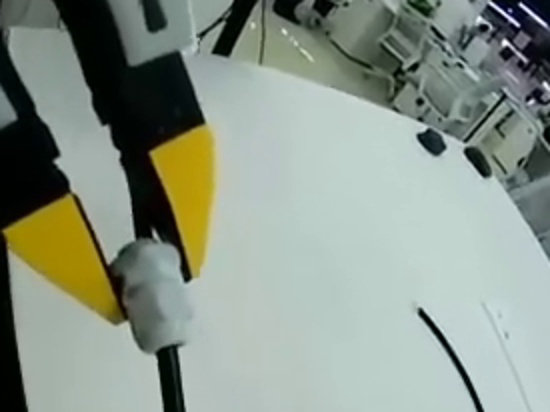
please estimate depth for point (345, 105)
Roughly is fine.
0.75m

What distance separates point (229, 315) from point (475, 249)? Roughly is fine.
0.51m

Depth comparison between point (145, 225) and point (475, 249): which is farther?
Point (475, 249)

